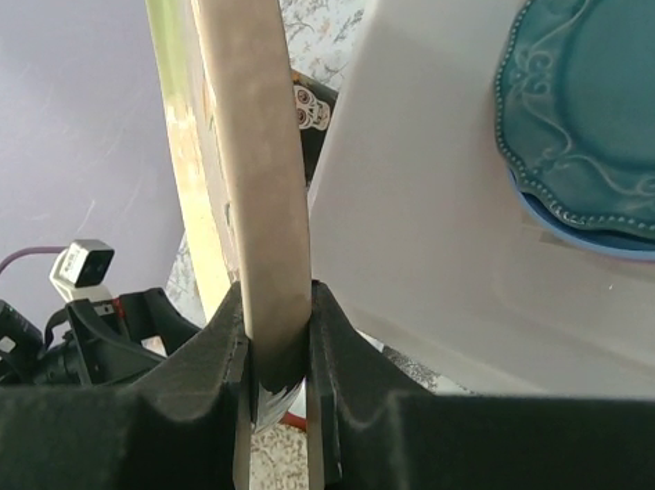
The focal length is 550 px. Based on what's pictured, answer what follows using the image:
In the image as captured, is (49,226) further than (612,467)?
Yes

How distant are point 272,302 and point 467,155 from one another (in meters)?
0.267

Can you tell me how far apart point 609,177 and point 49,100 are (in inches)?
28.98

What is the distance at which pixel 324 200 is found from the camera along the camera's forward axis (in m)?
0.296

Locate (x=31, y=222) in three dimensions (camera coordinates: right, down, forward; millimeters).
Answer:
(-439, -33, 773)

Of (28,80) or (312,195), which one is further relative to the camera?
(28,80)

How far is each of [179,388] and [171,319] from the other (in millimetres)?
498

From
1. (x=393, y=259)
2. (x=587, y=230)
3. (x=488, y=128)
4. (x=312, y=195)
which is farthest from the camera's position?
(x=488, y=128)

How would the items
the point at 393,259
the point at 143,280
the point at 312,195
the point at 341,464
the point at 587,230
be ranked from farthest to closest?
1. the point at 143,280
2. the point at 393,259
3. the point at 312,195
4. the point at 587,230
5. the point at 341,464

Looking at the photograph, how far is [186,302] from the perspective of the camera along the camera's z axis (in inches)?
31.44

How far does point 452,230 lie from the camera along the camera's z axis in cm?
34.7

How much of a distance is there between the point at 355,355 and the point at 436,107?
25.9 cm

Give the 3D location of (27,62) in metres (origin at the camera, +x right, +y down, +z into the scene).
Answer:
(-0.419, -0.254, 0.717)

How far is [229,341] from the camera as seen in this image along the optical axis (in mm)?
98

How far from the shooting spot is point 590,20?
12.12 inches

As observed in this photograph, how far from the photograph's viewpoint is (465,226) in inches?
13.90

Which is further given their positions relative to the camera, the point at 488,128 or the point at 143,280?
the point at 143,280

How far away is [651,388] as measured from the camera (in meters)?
0.284

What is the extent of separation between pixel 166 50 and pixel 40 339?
0.364 metres

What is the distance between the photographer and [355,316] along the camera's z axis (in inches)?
9.97

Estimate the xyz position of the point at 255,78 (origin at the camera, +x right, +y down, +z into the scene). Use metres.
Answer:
(-0.012, -0.027, 0.087)

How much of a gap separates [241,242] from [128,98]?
793 millimetres

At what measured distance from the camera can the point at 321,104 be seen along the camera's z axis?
1.774 feet
